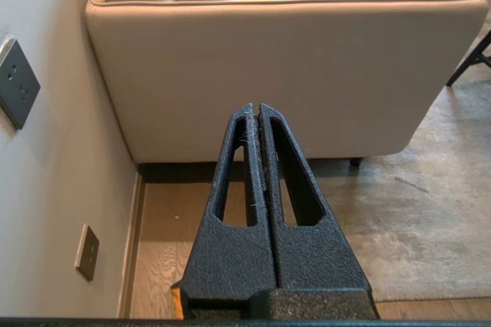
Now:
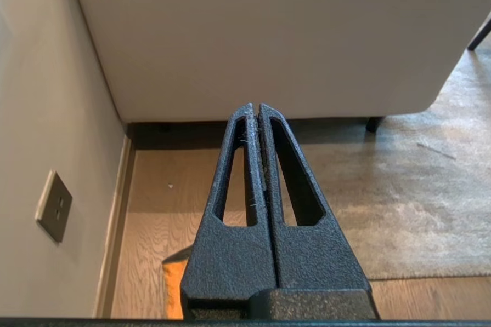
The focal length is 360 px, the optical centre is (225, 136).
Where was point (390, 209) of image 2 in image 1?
[369, 239]
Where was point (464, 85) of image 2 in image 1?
[440, 120]
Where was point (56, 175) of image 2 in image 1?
[88, 228]
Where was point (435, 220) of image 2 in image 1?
[407, 249]
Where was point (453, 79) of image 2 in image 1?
[431, 114]
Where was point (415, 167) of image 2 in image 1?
[392, 200]
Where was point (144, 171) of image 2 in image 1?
[153, 203]
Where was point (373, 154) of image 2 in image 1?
[355, 188]
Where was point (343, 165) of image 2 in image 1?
[328, 198]
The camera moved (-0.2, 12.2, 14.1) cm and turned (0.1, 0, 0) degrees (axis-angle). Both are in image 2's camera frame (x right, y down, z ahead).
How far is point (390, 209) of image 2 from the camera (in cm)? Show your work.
Same point in image 1: (369, 239)
Lens distortion: small
Without the rotation = (369, 239) rotated by (-0.1, 0, 0) degrees = (369, 240)
Disparity in y = 240 − 209 = 31 px
Pixels from centre = 240 − 136 = 104 px
Depth = (focal length × move down − pixels from centre × move ahead) / disparity = (360 × 12.2 − 104 × 14.1) / 31 = (4392 − 1466.4) / 31 = 2925.6 / 31 = 94.4 cm
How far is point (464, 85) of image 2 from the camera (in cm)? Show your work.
Same point in image 1: (440, 120)
Lens distortion: small
Without the rotation = (440, 120) rotated by (-0.1, 0, 0) degrees = (440, 121)
Disparity in y = 121 − 85 = 36 px
Pixels from centre = 121 − 136 = -15 px
Depth = (focal length × move down − pixels from centre × move ahead) / disparity = (360 × 12.2 − (-15) × 14.1) / 36 = (4392 − (-211.5)) / 36 = 4603.5 / 36 = 127.9 cm
